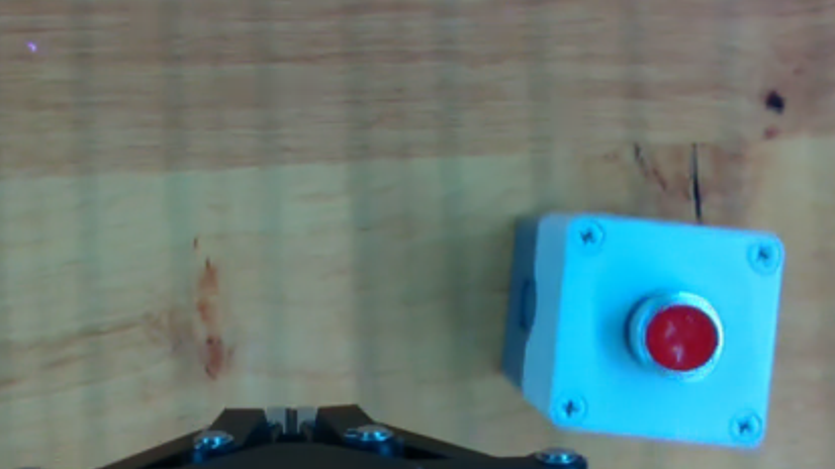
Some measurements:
A grasp on the red button seen at 680,328 requires a jaw opening of about 0.9 in.
The distance between the camera and the red button seen at 680,328 comes out to 12.0 in.
